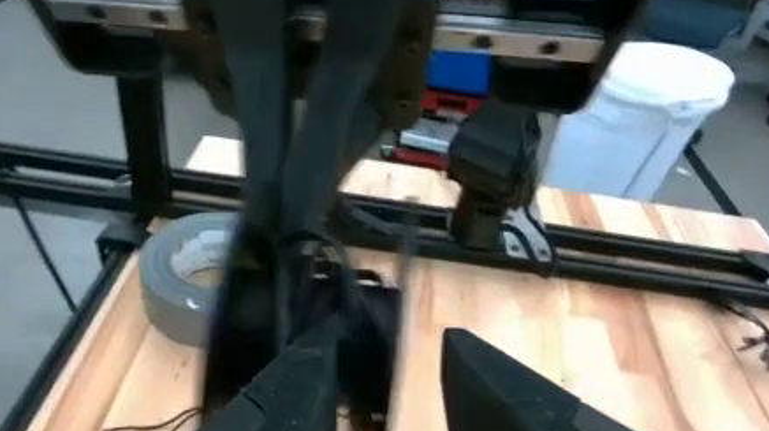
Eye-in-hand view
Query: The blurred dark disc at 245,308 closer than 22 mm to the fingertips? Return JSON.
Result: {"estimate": false}
